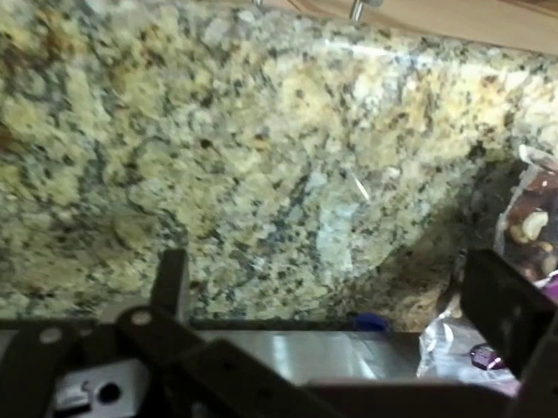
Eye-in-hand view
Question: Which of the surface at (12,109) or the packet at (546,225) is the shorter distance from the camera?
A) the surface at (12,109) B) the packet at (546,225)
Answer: A

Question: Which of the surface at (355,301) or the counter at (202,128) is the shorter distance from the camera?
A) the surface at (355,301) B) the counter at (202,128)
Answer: B

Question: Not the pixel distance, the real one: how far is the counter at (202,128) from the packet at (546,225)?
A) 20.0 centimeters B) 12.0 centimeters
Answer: A

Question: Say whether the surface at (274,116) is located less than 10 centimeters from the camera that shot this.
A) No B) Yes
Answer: A

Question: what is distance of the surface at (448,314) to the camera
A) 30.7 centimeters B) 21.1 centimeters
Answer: A

